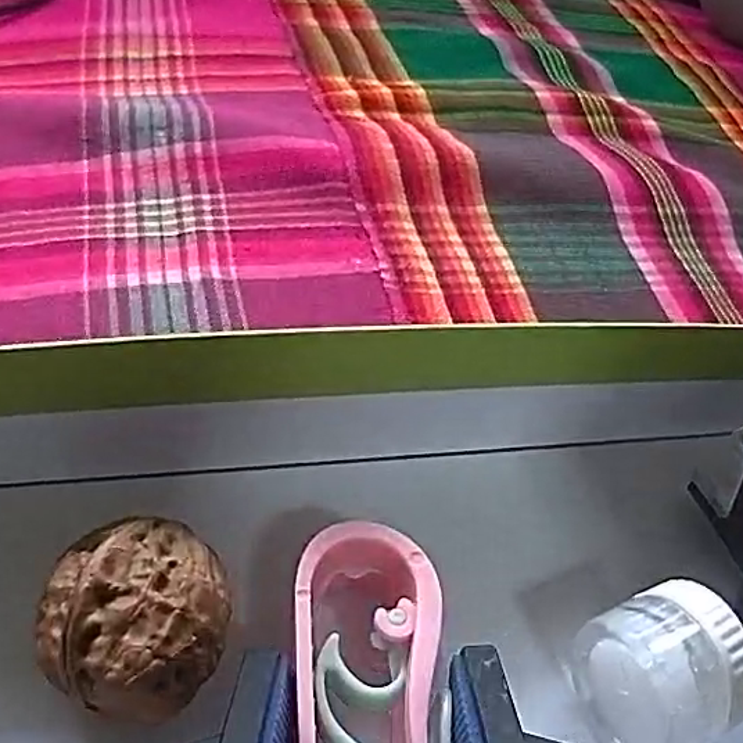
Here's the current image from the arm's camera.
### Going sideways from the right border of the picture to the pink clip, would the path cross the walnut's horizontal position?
no

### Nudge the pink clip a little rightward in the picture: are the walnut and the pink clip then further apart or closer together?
further apart

